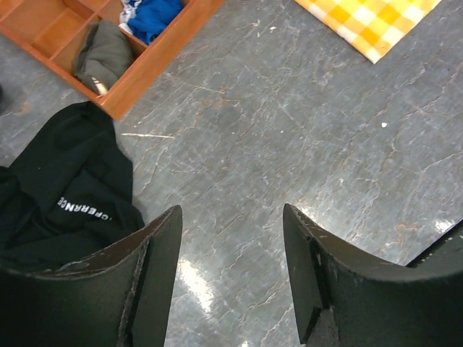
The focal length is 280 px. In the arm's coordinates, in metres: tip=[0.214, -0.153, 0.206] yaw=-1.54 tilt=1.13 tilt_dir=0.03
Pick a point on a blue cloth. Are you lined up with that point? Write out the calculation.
Blue cloth: pixel (155, 14)
Where the gripper would land if it went straight down: (234, 231)
Error right in the image ≈ -0.097 m
Error up in the image ≈ 0.258 m
Image right, in the arm's axes = (cos(yaw), sin(yaw)) = (cos(-1.54), sin(-1.54)) = (0.031, -1.000)
Image up, in the arm's axes = (-sin(yaw), cos(yaw)) = (1.000, 0.031)
Move = error right * image right + error up * image up = -0.097 * (0.031, -1.000) + 0.258 * (1.000, 0.031) = (0.255, 0.105) m
New position = tip + move = (0.214, -0.153) + (0.255, 0.105) = (0.469, -0.048) m
Length of the move = sqrt(0.255^2 + 0.105^2) = 0.276 m
Lined up (within 0.02 m)? 0.276 >= 0.02, so no
